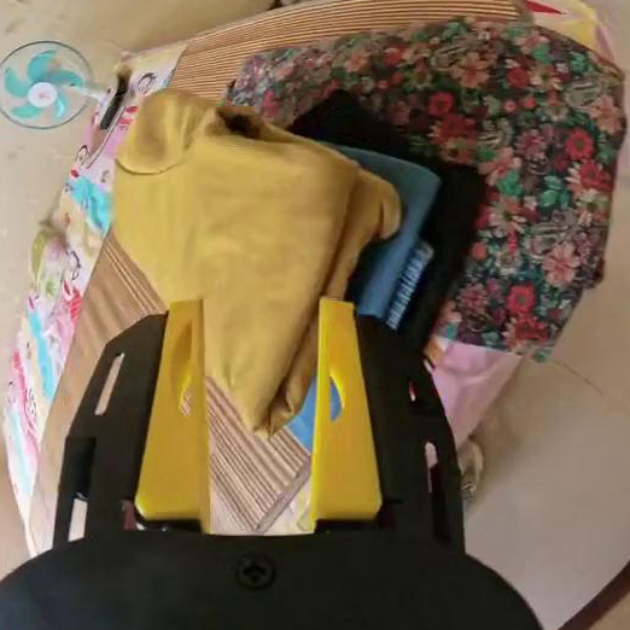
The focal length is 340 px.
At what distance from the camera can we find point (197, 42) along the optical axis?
72.8cm

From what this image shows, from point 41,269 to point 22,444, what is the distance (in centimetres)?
100.0

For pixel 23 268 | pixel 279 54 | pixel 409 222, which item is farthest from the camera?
pixel 23 268

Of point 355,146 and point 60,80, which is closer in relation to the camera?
point 355,146

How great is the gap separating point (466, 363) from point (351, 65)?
37.4 centimetres

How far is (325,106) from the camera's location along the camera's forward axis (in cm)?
35.5

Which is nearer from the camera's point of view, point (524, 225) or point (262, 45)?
point (524, 225)

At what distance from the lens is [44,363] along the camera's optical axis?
1.174 metres

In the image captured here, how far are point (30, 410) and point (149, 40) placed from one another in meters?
2.011

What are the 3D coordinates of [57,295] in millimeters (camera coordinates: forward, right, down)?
(1179, -1105, -84)

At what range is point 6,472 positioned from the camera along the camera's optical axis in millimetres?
1701

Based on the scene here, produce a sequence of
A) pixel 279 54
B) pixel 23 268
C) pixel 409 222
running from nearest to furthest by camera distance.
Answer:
1. pixel 409 222
2. pixel 279 54
3. pixel 23 268

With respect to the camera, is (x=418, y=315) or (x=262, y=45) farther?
(x=262, y=45)

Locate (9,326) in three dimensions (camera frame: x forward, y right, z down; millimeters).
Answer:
(1443, -1769, 77)

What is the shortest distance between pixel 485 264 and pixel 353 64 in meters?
0.291

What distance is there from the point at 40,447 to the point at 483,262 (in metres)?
1.685

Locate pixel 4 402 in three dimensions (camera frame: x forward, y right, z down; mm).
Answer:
(1599, -2060, 617)

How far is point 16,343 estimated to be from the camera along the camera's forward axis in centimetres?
152.5

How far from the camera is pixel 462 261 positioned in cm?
29.1

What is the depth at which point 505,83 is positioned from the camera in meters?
0.256

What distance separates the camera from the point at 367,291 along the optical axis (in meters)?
0.262

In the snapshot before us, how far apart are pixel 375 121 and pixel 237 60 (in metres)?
0.467

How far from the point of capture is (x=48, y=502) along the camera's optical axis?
99.1 centimetres
